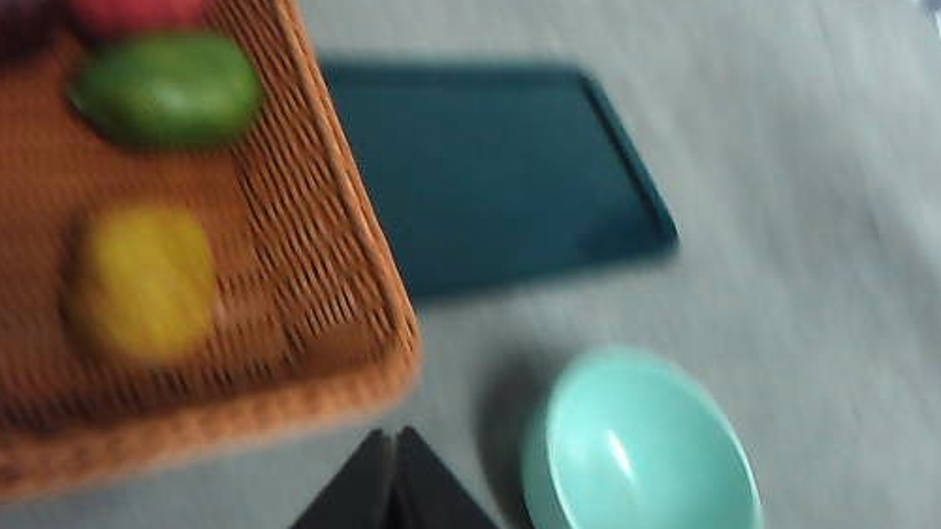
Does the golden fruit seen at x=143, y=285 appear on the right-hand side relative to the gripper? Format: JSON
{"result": false}
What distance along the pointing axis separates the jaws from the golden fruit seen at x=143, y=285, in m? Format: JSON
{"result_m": 0.193}
